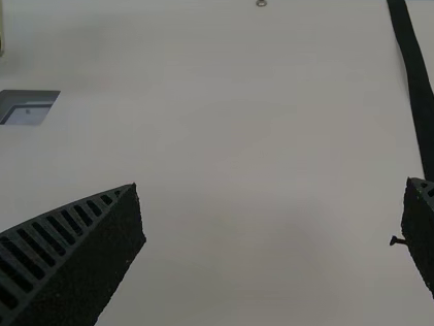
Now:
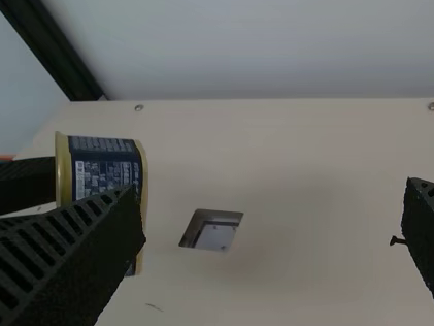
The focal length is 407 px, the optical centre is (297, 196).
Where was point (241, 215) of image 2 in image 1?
[58, 93]
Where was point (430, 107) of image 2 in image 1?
[258, 3]
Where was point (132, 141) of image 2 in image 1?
out of view
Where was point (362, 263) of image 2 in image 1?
[186, 126]
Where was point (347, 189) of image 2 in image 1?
[175, 69]
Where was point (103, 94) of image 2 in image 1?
out of view
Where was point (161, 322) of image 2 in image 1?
out of view
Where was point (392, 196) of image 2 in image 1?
[218, 73]
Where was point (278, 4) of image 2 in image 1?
out of view
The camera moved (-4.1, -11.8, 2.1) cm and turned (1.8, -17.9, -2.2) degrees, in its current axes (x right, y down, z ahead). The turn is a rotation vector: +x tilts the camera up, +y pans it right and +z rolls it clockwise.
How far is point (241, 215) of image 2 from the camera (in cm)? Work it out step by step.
In image 1: (58, 93)
Lens distortion: small
Corrected for the turn = (58, 93) rotated by (-1.8, 17.9, 2.2) degrees = (211, 112)
Parallax in y = 112 - 215 = -103 px
Pixels from centre = 112 - 196 = -84 px
Depth = (focal length × move down - pixels from centre × move ahead) / parallax = (407 × (-11.8) - (-84) × 2.1) / (-103) = (-4802.6 - (-176.4)) / (-103) = -4626.2 / (-103) = 44.9 cm
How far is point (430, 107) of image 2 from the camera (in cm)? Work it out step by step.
In image 1: (258, 3)
Lens distortion: small
Corrected for the turn = (258, 3) rotated by (-1.8, 17.9, 2.2) degrees = (394, 16)
Parallax in y = 16 - 107 = -91 px
Pixels from centre = 16 - 196 = -180 px
Depth = (focal length × move down - pixels from centre × move ahead) / parallax = (407 × (-11.8) - (-180) × 2.1) / (-91) = (-4802.6 - (-378)) / (-91) = -4424.6 / (-91) = 48.6 cm
